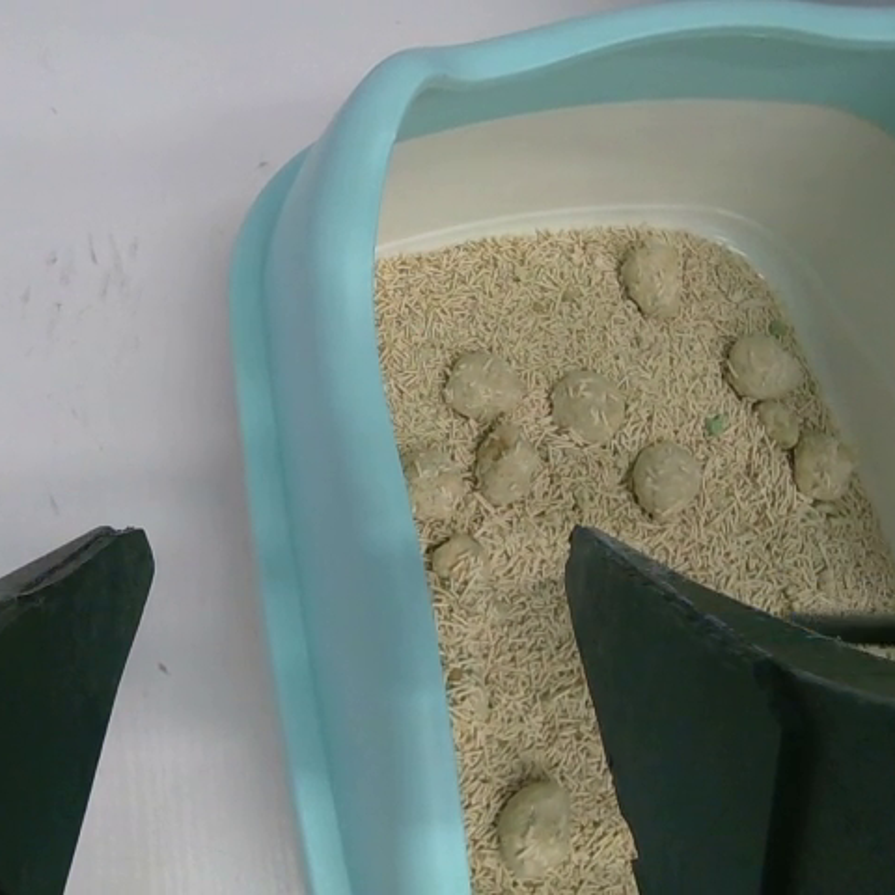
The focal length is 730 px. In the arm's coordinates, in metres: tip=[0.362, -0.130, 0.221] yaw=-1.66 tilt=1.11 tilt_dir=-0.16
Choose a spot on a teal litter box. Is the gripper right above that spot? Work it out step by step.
Teal litter box: pixel (772, 129)
Spot straight below the gripper: (318, 569)
Offset right in the image ~ 0.199 m
Offset up in the image ~ 0.197 m
Image right, in the arm's axes = (cos(yaw), sin(yaw)) = (cos(-1.66), sin(-1.66)) = (-0.089, -0.996)
Image up, in the arm's axes = (-sin(yaw), cos(yaw)) = (0.996, -0.089)
Move = offset right * image right + offset up * image up = 0.199 * (-0.089, -0.996) + 0.197 * (0.996, -0.089) = (0.179, -0.216) m
New position = tip + move = (0.362, -0.130) + (0.179, -0.216) = (0.541, -0.346) m
Distance to move = sqrt(0.179**2 + (-0.216)**2) = 0.281 m
Lined up (within 0.02 m)? 0.281 >= 0.02, so no
